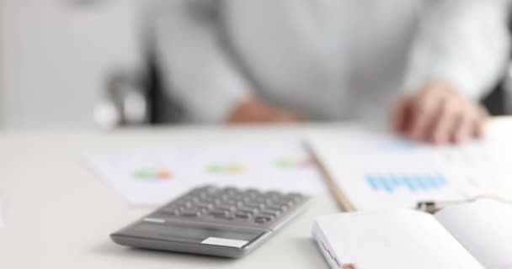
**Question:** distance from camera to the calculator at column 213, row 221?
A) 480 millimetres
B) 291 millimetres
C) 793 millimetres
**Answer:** C)

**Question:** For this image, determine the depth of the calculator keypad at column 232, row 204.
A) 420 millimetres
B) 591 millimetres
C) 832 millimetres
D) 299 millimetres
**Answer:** C)

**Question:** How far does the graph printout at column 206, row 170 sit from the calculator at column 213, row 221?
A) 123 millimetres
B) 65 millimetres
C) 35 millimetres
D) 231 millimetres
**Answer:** D)

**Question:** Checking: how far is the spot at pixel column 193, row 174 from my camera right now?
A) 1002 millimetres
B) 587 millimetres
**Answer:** A)

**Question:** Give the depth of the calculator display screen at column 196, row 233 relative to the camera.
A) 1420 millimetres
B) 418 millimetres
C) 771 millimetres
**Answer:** C)

